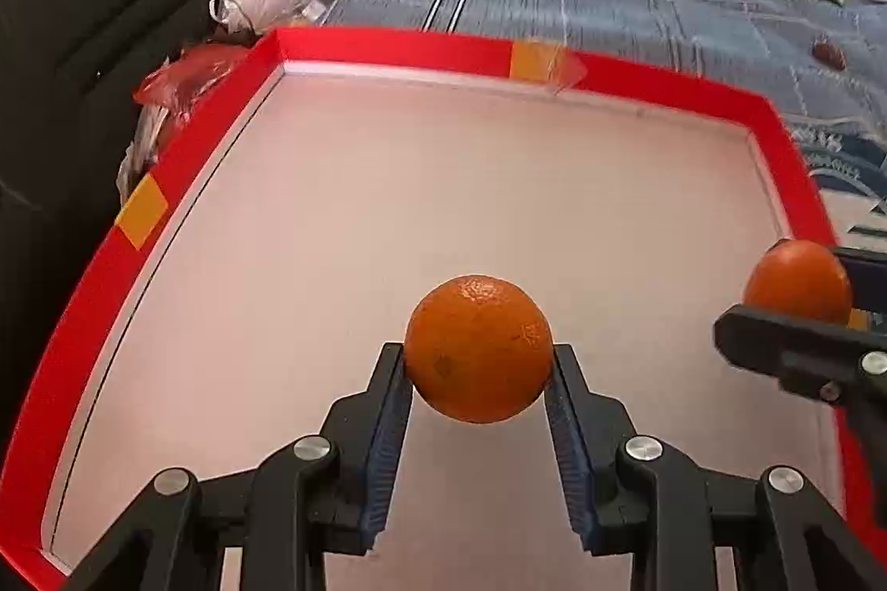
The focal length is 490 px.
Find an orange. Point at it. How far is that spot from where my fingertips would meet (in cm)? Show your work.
Where the fingertips would meet: pixel (476, 357), depth ≈ 13.1 cm
Orange: pixel (476, 339), depth ≈ 9.5 cm
Forward = object depth − fingertip depth = 9.5 − 13.1 = -3.6 cm
Right of the fingertips ≈ 0.0 cm
Down from the fingertips ≈ -1.3 cm
Straight-line distance = √(forward² + right² + down²) = √((-3.6)² + 0.0² + (-1.3)²) = 3.8 cm
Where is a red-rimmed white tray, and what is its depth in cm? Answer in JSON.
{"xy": [354, 169], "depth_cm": 19.2}
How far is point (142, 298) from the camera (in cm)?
14.7
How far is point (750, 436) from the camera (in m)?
0.127
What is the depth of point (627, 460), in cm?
6.7
